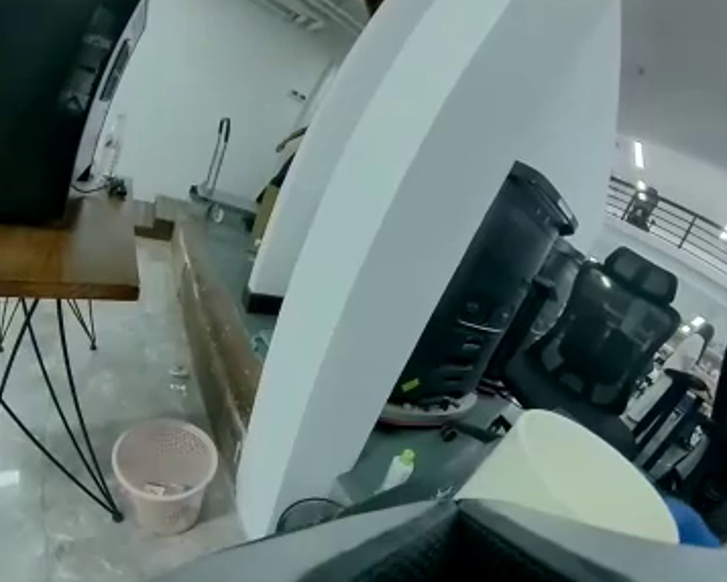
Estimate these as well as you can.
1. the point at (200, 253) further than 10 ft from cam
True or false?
false
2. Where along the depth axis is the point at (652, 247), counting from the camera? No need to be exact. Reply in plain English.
14 ft or so.
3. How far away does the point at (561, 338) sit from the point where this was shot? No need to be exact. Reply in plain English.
Around 4 ft.
